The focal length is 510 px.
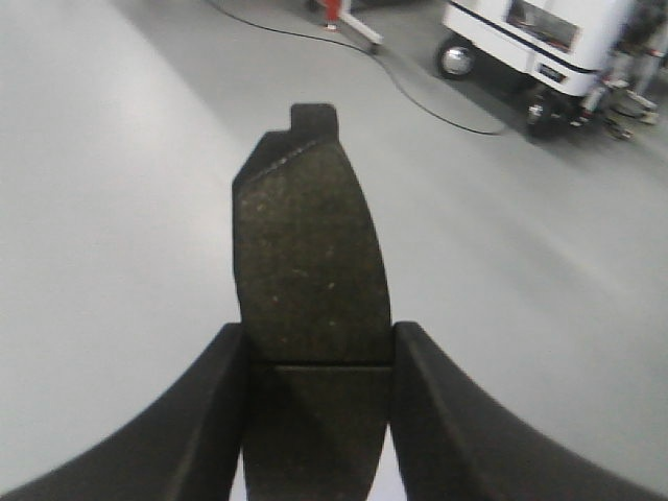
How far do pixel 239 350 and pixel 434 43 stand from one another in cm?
276.5

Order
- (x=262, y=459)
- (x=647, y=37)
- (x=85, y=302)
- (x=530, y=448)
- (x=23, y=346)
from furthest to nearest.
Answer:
(x=647, y=37)
(x=85, y=302)
(x=23, y=346)
(x=262, y=459)
(x=530, y=448)

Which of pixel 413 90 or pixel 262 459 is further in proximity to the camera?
pixel 413 90

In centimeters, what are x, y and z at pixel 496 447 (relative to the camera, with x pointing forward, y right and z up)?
(6.3, 2.1, -2.7)

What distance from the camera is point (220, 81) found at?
6.830 feet

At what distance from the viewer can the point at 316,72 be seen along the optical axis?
2249mm

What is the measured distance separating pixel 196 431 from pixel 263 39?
251.4 centimetres

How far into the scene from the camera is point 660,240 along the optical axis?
5.813ft

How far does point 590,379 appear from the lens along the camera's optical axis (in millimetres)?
1289

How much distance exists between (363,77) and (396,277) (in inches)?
45.92

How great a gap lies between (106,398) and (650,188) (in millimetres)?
2018

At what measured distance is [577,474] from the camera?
0.212 ft

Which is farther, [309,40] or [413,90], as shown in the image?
[309,40]

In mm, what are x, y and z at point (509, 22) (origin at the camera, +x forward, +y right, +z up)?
(2039, 740, 806)

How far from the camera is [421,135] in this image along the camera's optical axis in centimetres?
200.7

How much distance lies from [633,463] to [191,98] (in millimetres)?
1759

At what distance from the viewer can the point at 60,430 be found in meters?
1.052

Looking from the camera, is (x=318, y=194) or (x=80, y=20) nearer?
(x=318, y=194)

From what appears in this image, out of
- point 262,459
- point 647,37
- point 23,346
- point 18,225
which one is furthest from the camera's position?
point 647,37

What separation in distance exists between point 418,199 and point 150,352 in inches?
37.32

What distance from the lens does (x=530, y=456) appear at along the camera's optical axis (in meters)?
0.069

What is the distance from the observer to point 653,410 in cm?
123.3

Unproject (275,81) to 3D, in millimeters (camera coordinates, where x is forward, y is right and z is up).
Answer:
(2139, -193, 604)
